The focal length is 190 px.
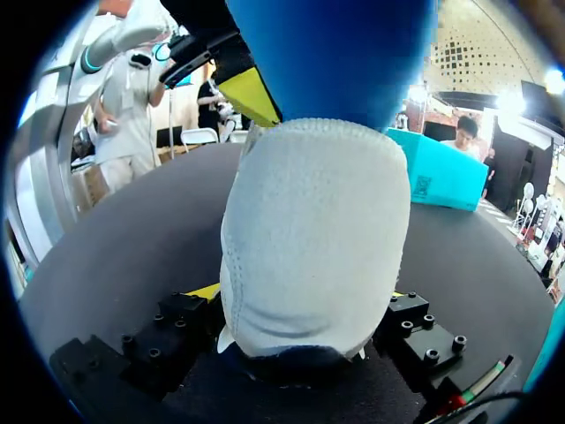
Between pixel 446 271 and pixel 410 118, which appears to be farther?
pixel 410 118

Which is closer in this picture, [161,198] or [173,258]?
[173,258]

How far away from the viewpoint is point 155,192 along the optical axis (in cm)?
28.8

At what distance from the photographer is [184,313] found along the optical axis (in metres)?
0.059

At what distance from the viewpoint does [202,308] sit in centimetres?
6.7

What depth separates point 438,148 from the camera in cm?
27.1

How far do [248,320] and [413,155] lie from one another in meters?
0.377

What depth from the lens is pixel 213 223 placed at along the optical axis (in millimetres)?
217

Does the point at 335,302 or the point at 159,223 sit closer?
the point at 335,302

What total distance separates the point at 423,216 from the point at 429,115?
20.125ft

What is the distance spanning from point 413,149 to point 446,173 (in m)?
0.105

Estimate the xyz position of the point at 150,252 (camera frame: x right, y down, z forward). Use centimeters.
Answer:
(-15.7, 3.8, 15.5)

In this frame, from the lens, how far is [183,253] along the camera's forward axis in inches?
6.46

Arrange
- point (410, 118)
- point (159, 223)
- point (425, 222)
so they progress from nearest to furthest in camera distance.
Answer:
point (159, 223)
point (425, 222)
point (410, 118)

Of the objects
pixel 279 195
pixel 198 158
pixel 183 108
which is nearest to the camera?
pixel 279 195

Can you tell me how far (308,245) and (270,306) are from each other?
0.86 inches

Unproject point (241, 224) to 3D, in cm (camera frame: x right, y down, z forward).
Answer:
(-1.5, 0.2, 5.1)

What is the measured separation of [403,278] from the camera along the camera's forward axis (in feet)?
0.512

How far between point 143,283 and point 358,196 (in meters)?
0.183

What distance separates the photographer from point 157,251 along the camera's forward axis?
0.158 m

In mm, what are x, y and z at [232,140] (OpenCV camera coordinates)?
(-486, -603, 1308)

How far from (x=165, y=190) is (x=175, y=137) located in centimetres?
245.4

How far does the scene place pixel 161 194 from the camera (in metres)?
0.277
